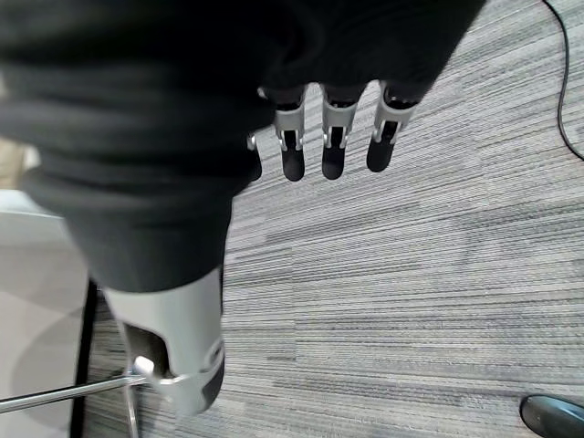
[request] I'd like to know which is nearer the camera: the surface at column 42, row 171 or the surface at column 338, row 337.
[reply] the surface at column 42, row 171
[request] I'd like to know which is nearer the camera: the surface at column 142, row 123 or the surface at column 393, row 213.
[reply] the surface at column 142, row 123
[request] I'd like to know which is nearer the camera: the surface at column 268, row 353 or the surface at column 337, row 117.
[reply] the surface at column 337, row 117
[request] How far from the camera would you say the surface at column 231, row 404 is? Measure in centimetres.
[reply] 77.9 centimetres
